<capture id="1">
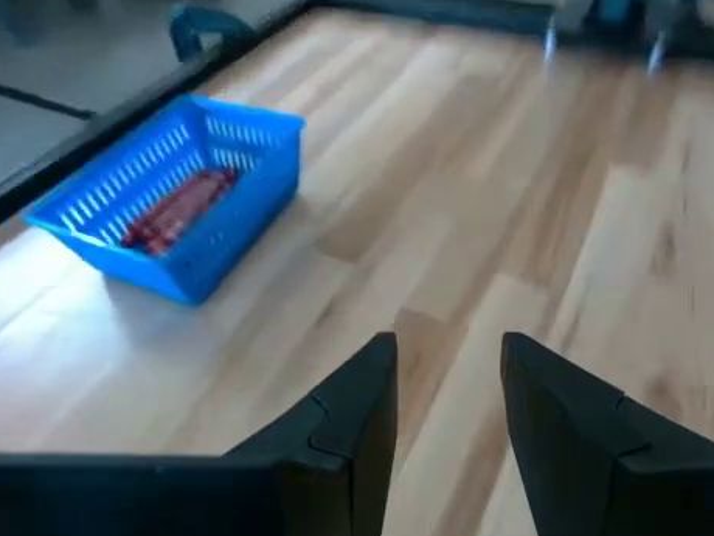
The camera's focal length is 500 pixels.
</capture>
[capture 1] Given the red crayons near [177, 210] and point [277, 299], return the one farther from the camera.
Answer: red crayons near [177, 210]
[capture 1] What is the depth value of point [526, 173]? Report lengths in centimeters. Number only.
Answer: 38.6
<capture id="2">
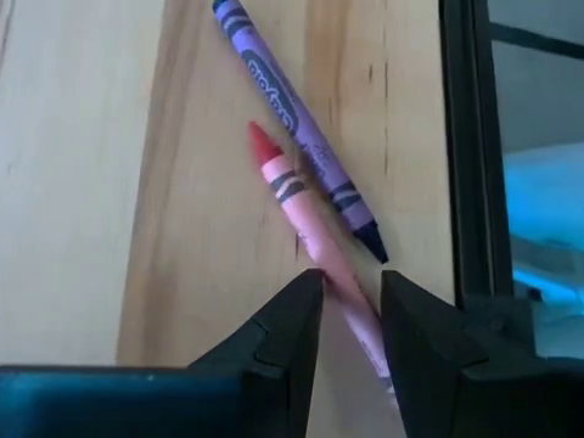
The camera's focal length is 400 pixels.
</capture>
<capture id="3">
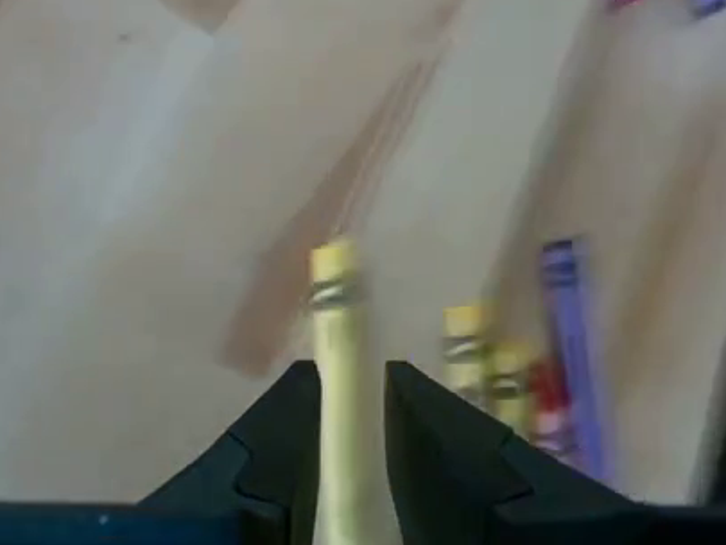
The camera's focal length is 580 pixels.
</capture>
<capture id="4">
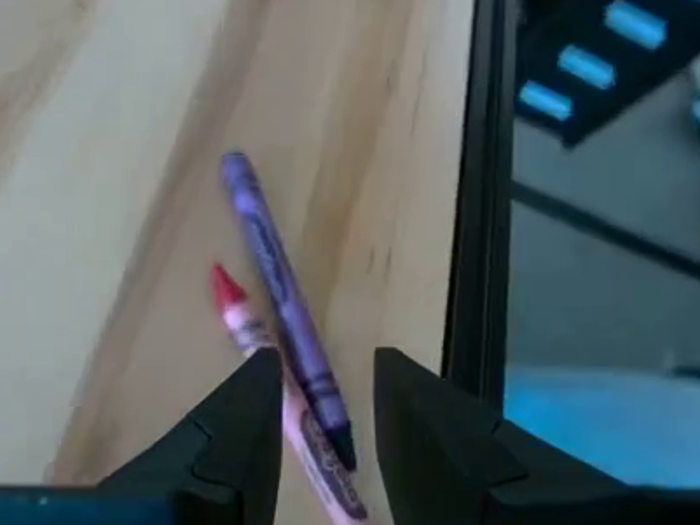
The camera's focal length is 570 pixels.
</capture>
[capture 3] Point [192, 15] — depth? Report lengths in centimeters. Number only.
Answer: 12.3
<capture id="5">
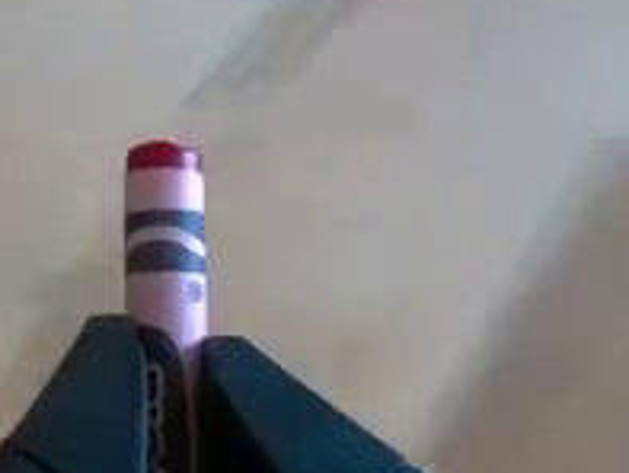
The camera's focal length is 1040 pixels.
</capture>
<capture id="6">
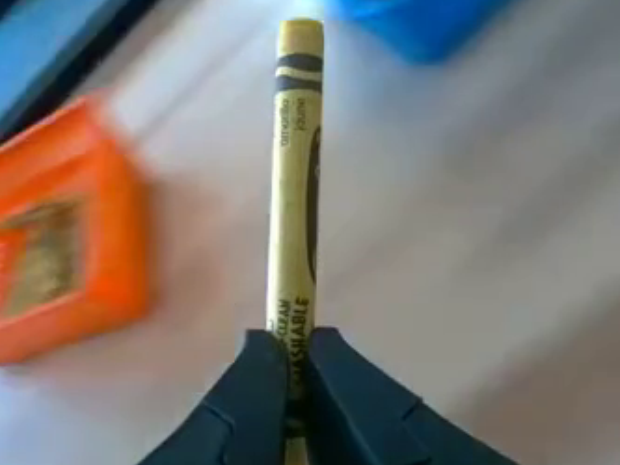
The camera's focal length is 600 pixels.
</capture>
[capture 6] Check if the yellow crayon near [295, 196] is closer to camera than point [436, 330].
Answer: Yes.
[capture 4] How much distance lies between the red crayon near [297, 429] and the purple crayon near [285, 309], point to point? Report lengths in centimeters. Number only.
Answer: 3.2
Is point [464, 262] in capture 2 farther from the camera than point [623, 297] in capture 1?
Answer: No.
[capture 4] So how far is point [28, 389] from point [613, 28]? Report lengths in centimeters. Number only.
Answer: 44.6
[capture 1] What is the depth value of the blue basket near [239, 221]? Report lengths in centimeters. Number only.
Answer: 33.4
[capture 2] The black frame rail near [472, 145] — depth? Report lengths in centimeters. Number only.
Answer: 12.7
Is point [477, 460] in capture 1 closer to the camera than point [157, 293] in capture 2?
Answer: No.
